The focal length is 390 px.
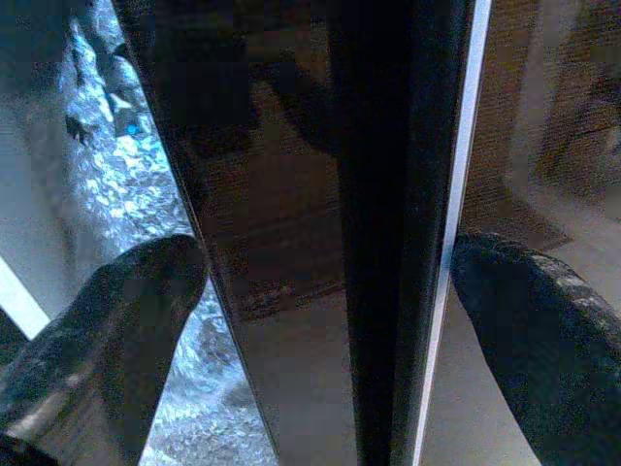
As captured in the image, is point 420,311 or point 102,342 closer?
point 102,342

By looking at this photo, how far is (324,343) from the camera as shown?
0.142m

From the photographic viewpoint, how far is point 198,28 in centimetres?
7.7

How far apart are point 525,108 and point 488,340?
0.189 feet

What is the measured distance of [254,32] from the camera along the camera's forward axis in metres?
0.079

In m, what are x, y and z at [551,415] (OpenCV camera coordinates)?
(0.042, 0.032, 0.067)

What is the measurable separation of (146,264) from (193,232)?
0.033 m

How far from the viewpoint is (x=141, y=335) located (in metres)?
0.068

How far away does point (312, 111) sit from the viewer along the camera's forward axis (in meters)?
0.092

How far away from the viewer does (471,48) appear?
7.7 cm

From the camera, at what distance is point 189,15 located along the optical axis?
7.6 cm

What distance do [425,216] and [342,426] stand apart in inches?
4.67

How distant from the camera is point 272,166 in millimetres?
98

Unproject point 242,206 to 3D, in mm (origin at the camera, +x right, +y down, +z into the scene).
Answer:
(-18, -6, 104)

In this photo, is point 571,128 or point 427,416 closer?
point 571,128

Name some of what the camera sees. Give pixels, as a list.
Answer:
- bag [125, 183]

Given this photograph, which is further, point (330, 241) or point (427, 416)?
point (427, 416)
